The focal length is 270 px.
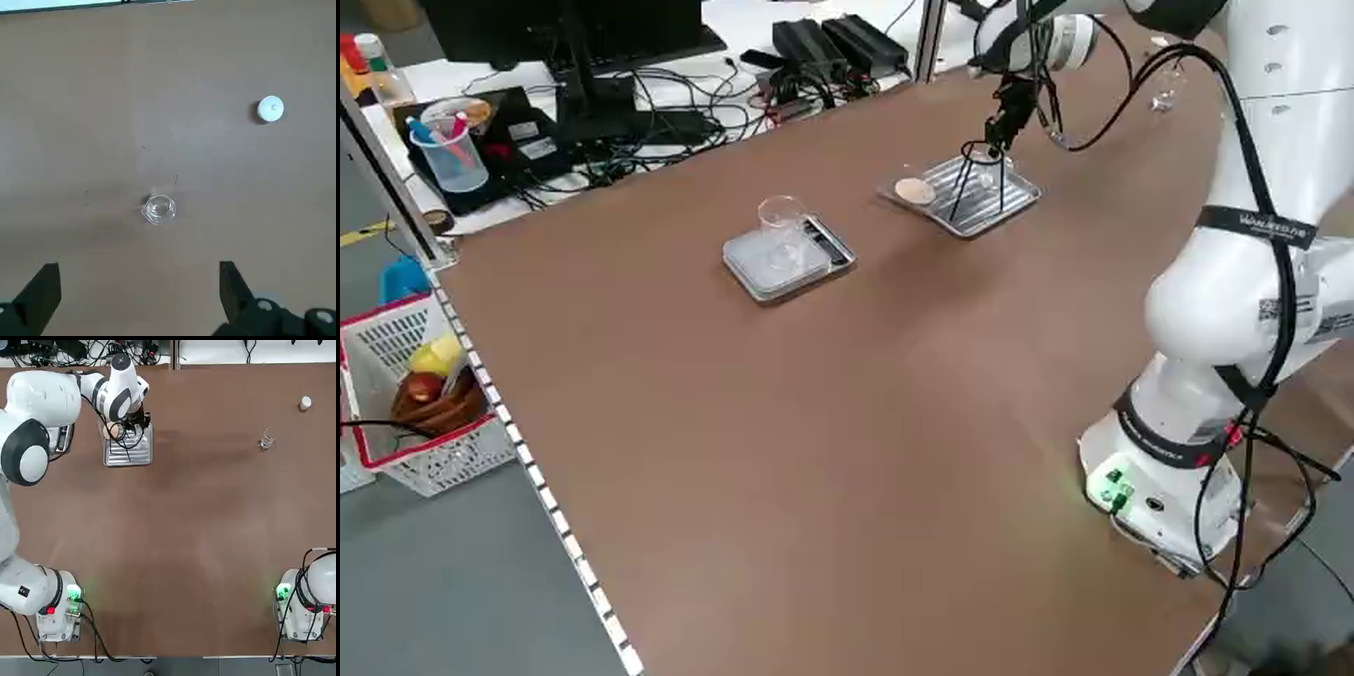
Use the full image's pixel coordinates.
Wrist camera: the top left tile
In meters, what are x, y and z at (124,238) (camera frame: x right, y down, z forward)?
(-0.094, 0.153, 0.586)

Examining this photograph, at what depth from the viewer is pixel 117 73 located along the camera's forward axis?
57.0 centimetres

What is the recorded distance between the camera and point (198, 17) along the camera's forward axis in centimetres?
57.3

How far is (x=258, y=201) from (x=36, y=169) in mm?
484

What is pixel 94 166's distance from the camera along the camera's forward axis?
1.891 ft

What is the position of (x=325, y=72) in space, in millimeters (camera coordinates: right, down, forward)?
(334, -204, 587)

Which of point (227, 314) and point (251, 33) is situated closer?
point (227, 314)

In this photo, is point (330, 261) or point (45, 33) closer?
point (45, 33)

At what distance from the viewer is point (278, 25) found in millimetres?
580

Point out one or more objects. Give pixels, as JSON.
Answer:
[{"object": "small beaker", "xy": [159, 208]}]

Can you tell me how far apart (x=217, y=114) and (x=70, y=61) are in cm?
33.2

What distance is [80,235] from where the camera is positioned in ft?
1.907

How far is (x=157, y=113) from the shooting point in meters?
0.577

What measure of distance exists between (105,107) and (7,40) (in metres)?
0.250

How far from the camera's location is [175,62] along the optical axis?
0.574m

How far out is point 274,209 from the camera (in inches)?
23.43

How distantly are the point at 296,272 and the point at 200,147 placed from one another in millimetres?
347

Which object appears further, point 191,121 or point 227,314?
point 191,121
